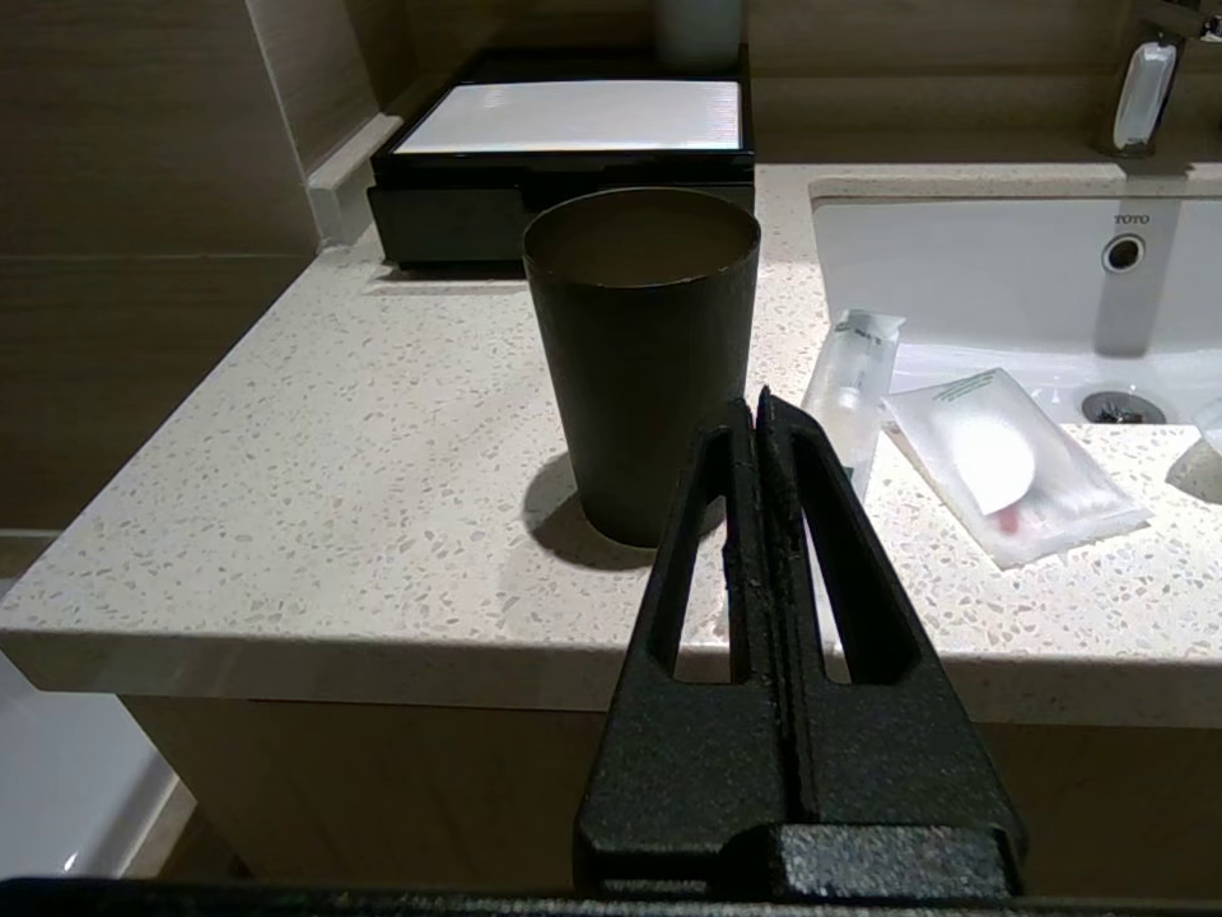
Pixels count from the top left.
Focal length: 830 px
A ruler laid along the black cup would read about 13.0cm.
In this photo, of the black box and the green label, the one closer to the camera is the green label.
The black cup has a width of 6.9cm.
